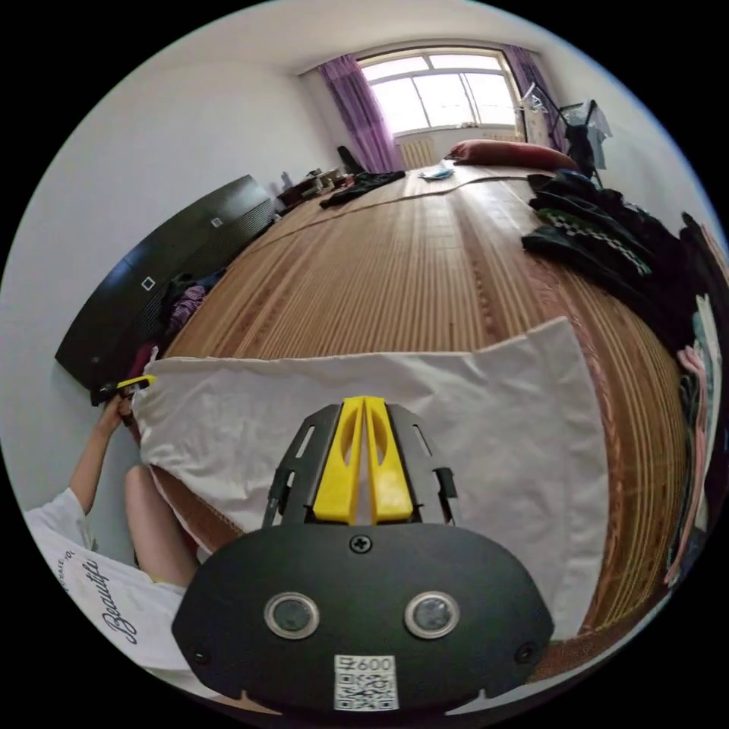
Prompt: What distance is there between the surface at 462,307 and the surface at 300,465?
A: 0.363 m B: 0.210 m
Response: A

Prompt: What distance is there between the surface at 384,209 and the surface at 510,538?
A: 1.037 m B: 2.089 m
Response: A

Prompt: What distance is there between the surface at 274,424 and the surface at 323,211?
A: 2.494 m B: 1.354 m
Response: B

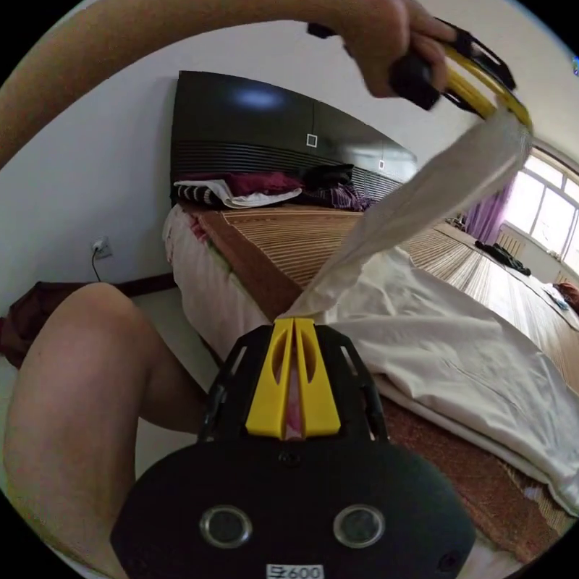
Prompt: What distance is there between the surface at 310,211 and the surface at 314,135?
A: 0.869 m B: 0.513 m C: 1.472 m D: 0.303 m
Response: A

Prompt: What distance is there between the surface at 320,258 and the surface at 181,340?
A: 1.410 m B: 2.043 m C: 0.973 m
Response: C

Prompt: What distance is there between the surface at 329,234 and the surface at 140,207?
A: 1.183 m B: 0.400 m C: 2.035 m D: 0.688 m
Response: A

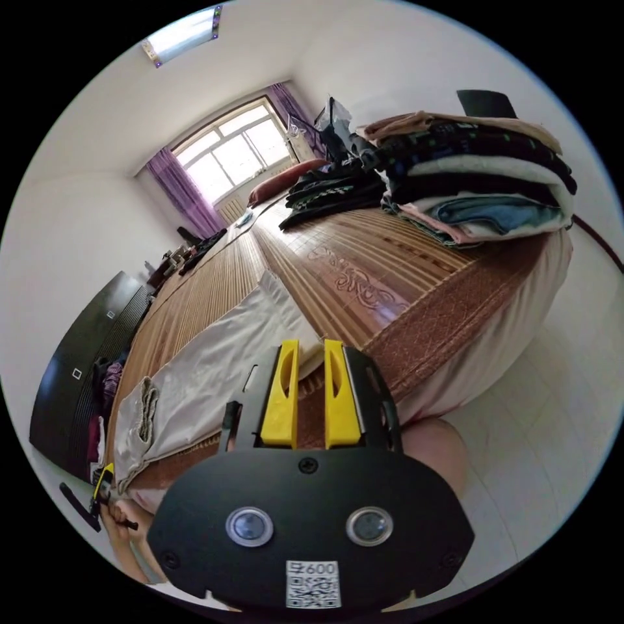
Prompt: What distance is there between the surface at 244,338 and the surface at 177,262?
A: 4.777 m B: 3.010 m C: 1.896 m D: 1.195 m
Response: B

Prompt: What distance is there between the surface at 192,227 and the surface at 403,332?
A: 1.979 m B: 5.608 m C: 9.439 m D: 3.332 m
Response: B

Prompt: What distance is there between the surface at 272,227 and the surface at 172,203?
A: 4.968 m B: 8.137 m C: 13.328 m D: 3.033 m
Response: A

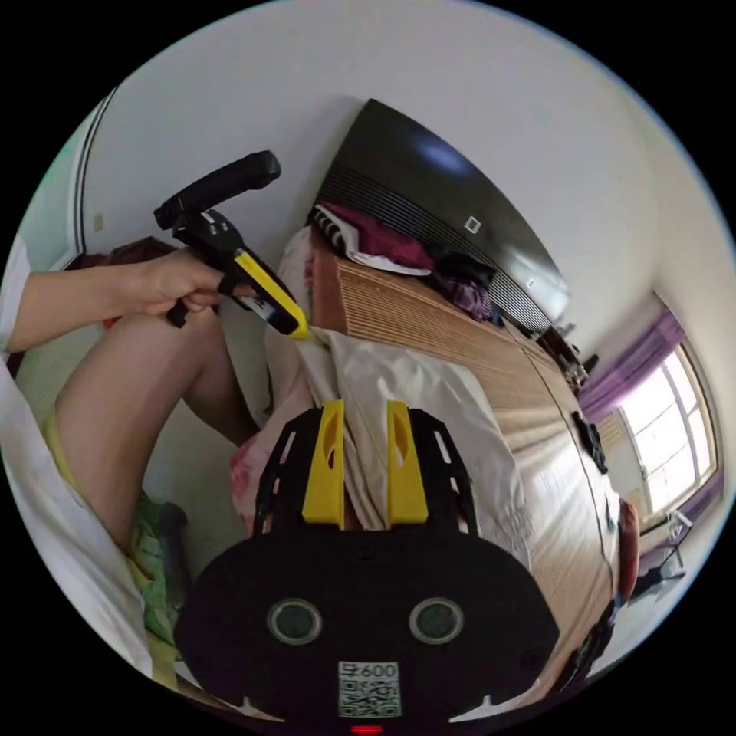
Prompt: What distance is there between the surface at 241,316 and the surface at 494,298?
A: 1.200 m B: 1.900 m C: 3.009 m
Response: B

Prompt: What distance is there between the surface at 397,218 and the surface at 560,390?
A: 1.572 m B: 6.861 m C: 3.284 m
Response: A

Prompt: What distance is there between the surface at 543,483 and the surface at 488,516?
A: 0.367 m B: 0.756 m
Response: A

